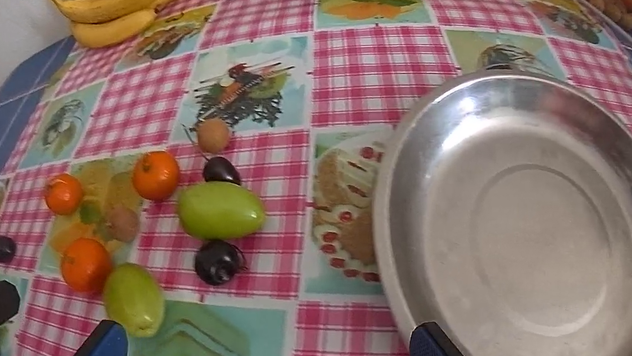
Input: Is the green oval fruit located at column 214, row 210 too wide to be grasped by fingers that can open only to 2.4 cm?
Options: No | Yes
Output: Yes
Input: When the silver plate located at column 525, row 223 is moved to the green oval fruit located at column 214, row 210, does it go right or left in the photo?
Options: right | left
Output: left
